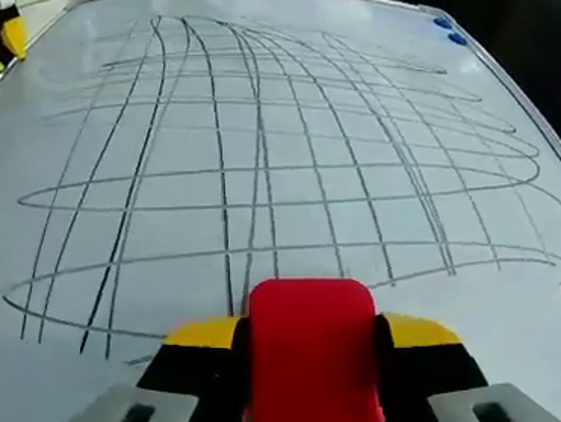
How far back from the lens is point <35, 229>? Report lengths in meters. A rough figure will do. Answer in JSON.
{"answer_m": 0.14}
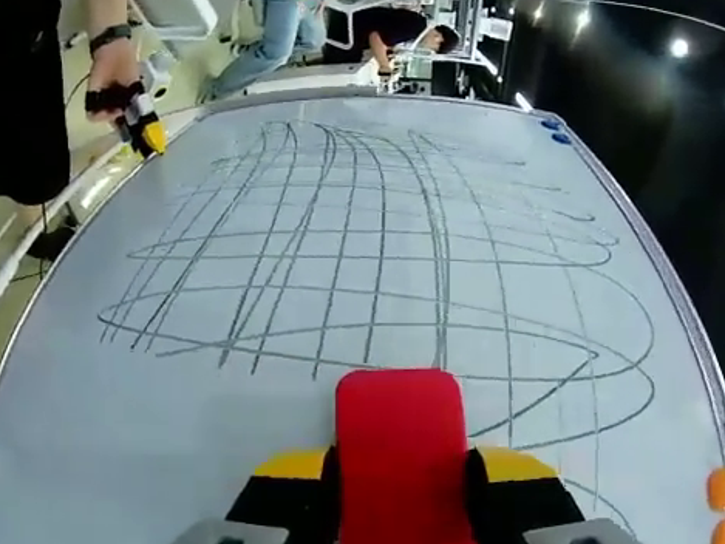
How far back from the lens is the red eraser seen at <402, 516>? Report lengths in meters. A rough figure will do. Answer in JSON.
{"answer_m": 0.09}
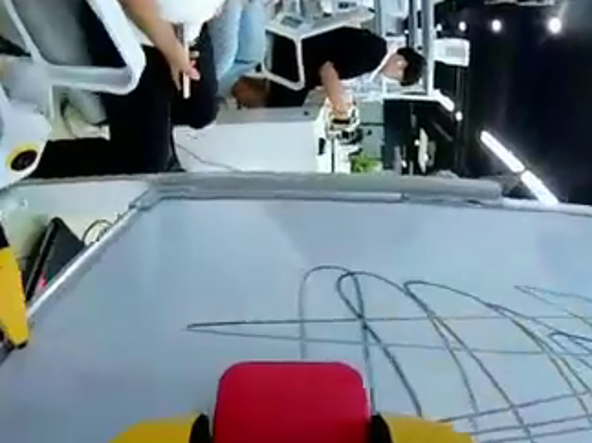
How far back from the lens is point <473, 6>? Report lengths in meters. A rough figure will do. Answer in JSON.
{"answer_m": 4.11}
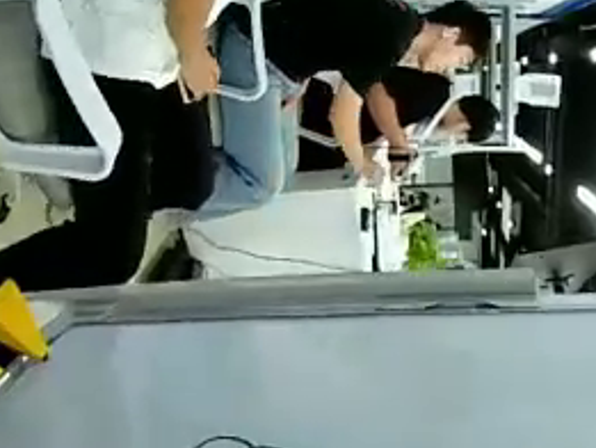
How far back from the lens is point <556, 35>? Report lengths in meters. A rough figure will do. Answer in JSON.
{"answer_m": 4.46}
